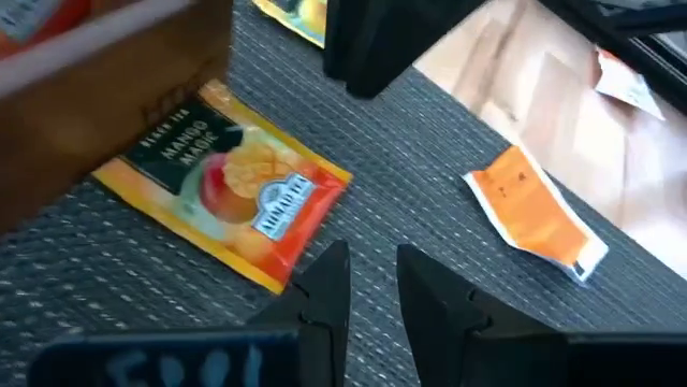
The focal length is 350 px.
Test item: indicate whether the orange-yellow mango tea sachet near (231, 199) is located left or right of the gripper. Left.
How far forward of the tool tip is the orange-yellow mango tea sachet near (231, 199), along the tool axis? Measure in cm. Approx. 3.0 cm.
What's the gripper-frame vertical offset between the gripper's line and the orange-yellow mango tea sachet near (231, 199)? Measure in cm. Up 0.8 cm.
